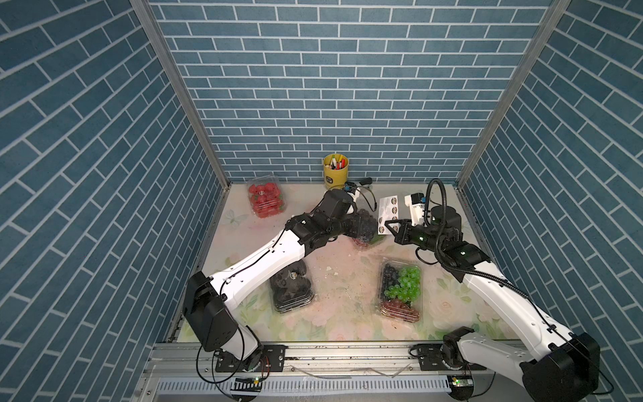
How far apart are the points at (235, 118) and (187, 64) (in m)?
0.227
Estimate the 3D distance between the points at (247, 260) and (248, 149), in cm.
77.2
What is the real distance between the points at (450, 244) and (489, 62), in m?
0.687
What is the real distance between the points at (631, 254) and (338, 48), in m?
0.940
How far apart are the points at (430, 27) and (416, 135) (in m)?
0.396
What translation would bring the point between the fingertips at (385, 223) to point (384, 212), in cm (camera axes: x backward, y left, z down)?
-0.8, 0.4, -3.4
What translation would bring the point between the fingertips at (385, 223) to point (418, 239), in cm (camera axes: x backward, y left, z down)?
11.4, -6.4, 3.5
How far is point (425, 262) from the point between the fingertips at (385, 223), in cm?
17.3
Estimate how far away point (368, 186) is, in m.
1.199
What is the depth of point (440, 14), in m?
0.737
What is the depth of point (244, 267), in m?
0.459
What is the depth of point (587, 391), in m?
0.419
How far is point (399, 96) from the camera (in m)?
0.936
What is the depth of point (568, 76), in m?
0.702
